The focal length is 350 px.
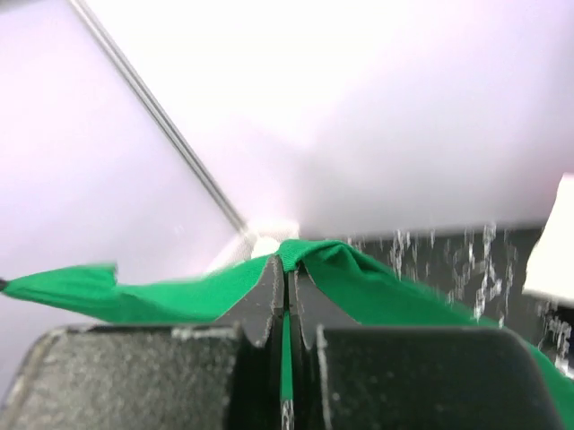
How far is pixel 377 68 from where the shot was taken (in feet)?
2.240

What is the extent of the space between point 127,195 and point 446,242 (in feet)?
2.738

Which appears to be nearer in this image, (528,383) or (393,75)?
(528,383)

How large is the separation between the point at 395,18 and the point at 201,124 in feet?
1.907

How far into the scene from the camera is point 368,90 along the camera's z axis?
28.36 inches

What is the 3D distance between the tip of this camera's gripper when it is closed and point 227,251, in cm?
102.9

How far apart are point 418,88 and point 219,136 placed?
1.791ft

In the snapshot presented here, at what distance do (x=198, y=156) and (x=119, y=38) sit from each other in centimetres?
36.5

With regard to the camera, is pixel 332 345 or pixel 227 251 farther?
pixel 227 251

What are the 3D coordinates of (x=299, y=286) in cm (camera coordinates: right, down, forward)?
(0.3, 2.0, 10.7)

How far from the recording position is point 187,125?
101.0 centimetres

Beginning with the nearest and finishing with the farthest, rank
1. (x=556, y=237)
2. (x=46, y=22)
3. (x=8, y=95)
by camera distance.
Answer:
(x=556, y=237)
(x=8, y=95)
(x=46, y=22)

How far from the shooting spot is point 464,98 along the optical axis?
0.656 m

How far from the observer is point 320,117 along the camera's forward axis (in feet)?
2.668

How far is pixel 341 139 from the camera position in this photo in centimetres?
83.3

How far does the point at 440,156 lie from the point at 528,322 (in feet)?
1.196

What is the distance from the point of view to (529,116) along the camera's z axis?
63.3cm

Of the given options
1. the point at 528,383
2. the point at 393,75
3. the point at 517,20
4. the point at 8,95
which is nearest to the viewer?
the point at 528,383

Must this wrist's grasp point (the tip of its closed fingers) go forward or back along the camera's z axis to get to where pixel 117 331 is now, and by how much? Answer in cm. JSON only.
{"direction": "back", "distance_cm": 11.5}

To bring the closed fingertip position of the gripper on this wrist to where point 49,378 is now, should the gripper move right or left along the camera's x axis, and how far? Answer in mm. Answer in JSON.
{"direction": "left", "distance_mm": 20}

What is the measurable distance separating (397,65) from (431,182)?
285 mm

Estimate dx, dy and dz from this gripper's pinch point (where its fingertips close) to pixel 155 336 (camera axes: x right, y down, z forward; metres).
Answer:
(-0.011, -0.008, -0.116)

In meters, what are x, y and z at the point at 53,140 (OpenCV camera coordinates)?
(-0.553, -0.183, 0.809)

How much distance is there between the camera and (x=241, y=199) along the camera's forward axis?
3.774 ft

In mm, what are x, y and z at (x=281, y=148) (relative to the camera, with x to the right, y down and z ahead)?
(-25, -186, 927)

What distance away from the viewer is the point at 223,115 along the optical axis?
923mm

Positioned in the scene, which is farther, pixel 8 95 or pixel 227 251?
pixel 227 251
